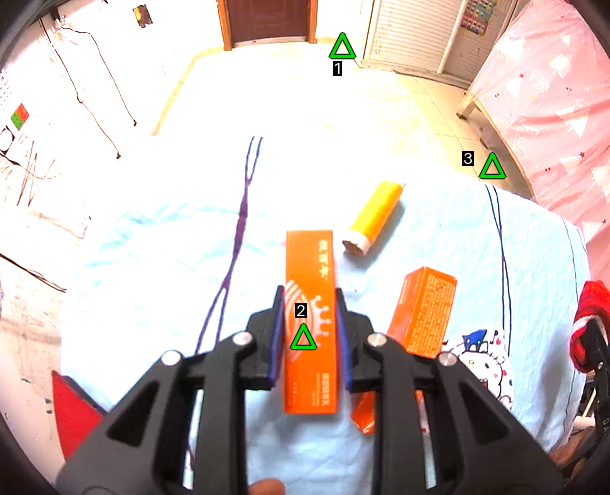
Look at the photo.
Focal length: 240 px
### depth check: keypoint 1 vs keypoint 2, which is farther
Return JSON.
{"estimate": "keypoint 1"}

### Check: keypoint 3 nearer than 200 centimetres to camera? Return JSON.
{"estimate": true}

